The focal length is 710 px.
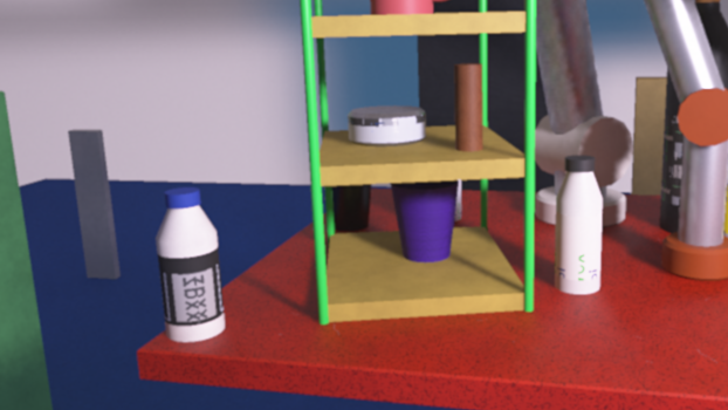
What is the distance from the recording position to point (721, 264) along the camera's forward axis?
0.723 meters

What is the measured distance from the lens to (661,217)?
0.920 meters

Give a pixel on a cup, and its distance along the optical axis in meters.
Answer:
(425, 218), 0.765 meters

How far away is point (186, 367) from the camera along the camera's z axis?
2.096 ft

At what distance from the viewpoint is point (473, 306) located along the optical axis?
684 mm

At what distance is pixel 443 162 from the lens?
64.9 cm

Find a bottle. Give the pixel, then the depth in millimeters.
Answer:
[578, 229], 701 millimeters

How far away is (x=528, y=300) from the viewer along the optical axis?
67.8 centimetres

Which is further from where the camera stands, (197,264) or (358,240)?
(358,240)

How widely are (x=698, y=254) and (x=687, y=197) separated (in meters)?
0.062

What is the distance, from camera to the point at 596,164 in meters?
0.923

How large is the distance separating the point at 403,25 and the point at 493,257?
11.80 inches

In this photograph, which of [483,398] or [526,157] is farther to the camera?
[526,157]

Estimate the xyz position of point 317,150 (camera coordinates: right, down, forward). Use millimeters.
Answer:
(-41, -49, 642)

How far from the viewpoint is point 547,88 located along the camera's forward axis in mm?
935

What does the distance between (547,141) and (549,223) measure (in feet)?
0.377

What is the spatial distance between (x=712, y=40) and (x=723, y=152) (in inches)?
7.54

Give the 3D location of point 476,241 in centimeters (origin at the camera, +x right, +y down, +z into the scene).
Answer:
(13.7, 4.5, 85.0)
